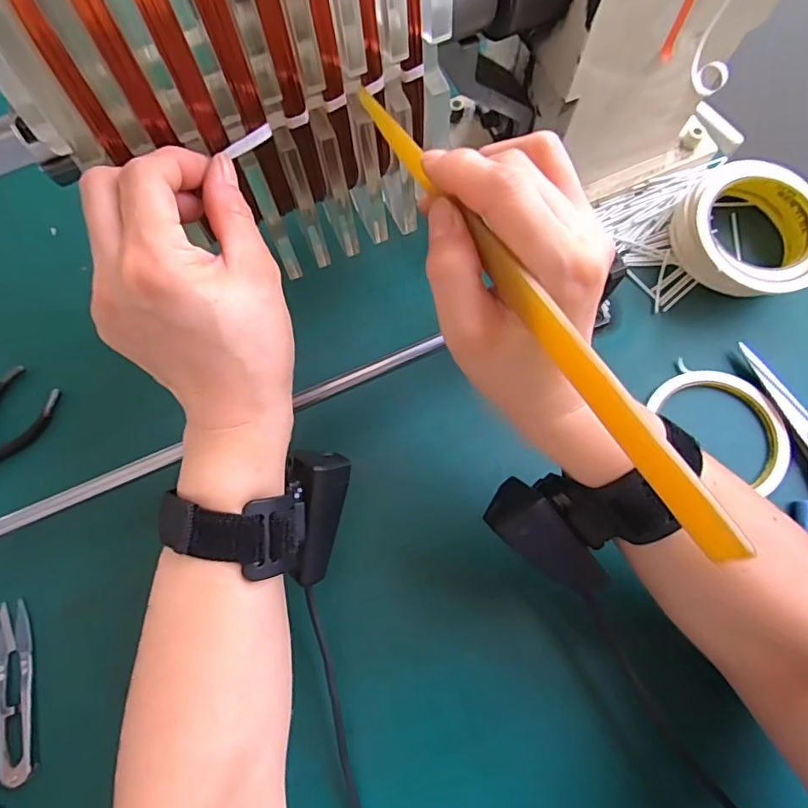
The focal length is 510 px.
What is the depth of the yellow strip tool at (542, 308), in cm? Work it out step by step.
Edge pixels: (367, 91), (737, 560)
Physical size across the view ~ 21.4 cm
Size in the image = sqrt((737 - 367)**2 + (560 - 91)**2) = 597 px
Distance from the camera = focal length * physical size / size in the image = 510 * 21.4 / 597 = 18.3 cm
